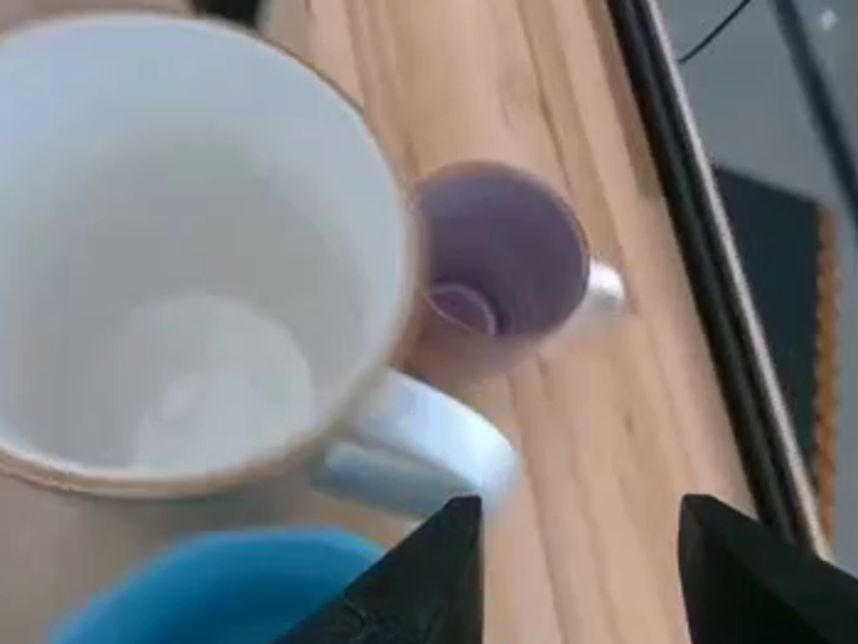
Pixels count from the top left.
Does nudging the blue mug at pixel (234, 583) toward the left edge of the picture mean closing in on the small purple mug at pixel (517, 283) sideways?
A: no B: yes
A

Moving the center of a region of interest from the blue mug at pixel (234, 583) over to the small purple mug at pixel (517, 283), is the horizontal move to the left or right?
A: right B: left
A

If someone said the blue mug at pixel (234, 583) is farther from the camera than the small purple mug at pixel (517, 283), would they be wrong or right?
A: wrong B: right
A

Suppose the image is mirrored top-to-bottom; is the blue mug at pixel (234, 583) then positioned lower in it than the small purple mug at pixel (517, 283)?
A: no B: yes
A

